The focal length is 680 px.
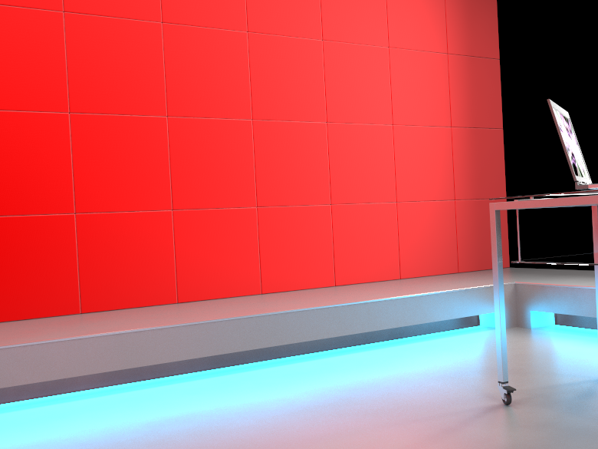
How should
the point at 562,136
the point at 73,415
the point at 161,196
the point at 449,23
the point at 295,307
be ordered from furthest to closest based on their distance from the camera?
the point at 449,23 > the point at 161,196 > the point at 295,307 > the point at 73,415 > the point at 562,136

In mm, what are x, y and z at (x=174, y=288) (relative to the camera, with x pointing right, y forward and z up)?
(-666, 3651, -341)

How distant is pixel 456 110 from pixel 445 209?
0.69 meters

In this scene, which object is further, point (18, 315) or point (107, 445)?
point (18, 315)

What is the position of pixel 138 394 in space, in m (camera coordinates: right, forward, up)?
(-0.63, 2.69, -0.67)

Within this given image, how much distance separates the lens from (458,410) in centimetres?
221

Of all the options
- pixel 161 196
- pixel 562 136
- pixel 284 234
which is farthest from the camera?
pixel 284 234

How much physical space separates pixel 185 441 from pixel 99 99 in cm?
204

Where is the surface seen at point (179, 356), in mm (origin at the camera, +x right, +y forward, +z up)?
(-493, 2824, -546)

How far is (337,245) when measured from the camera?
4.16m

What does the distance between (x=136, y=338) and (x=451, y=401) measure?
126cm

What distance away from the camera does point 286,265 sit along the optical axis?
398cm

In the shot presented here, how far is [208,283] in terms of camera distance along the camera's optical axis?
3.74 metres

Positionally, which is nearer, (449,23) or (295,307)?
(295,307)

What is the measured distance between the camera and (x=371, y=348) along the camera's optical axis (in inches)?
134

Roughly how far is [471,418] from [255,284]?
1958mm

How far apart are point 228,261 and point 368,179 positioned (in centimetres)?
108

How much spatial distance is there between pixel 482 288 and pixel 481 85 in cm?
176

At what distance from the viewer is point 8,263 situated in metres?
3.26

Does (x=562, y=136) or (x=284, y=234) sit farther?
(x=284, y=234)

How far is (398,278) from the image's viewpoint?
4380 millimetres

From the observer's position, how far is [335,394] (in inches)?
98.8

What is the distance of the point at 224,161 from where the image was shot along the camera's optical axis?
3811mm
